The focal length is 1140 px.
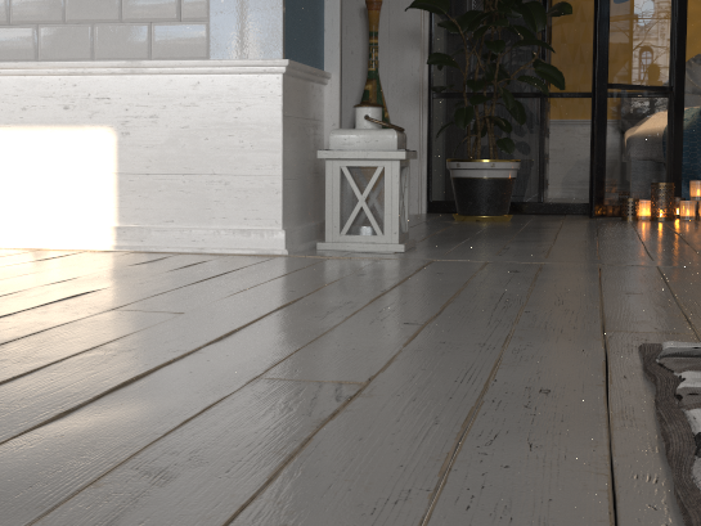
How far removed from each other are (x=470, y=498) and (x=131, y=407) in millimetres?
537

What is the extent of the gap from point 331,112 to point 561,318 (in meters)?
2.03

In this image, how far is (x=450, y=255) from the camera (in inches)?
138

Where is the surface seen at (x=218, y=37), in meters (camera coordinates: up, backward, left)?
(0.69, -3.47, 0.40)

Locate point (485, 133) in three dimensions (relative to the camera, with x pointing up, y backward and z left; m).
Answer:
(0.65, -5.66, -0.67)

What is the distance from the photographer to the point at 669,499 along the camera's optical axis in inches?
40.3

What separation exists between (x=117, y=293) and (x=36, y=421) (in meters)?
1.20

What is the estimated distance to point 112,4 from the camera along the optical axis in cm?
353

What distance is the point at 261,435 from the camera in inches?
49.0

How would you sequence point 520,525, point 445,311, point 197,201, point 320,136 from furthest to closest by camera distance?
point 320,136 > point 197,201 > point 445,311 > point 520,525

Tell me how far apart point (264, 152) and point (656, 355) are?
203 cm

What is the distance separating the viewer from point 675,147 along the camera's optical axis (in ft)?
19.3

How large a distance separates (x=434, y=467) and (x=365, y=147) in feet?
8.50

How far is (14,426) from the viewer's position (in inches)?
50.5

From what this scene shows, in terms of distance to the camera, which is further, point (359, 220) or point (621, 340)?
point (359, 220)

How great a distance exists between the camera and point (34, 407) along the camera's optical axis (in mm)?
1376

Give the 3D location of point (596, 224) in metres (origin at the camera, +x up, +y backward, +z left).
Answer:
(0.18, -5.26, -1.14)

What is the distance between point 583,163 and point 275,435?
501 centimetres

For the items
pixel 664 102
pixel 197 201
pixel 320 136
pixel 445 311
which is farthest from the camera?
pixel 664 102

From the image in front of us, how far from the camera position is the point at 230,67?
11.4 ft

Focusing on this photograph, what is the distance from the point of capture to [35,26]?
11.8ft

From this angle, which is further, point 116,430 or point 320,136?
point 320,136

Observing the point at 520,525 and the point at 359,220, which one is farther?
the point at 359,220
